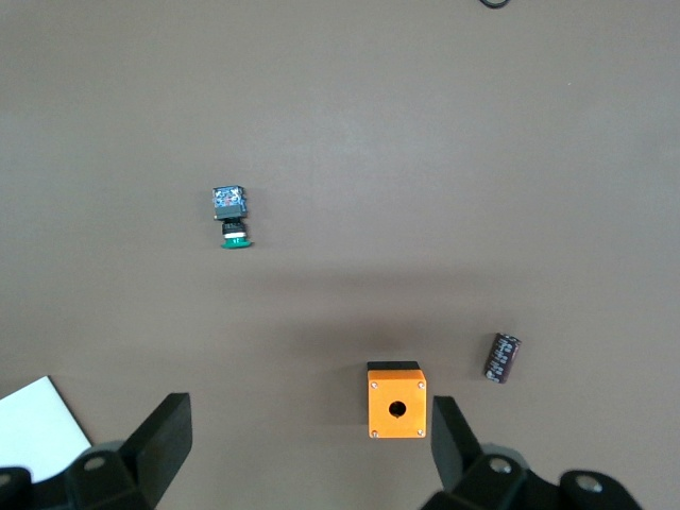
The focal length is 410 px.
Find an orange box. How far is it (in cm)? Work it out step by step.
Pixel: (397, 385)
Opposite edges: (397, 361), (397, 437)
Apparent size = 437 - 361 = 76 px
True size ≈ 9.5 cm
Depth = focal length * true size / apparent size = 410 * 9.5 / 76 = 51.2 cm
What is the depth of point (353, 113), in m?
0.530
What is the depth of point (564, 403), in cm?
57.5
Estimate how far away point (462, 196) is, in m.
0.541
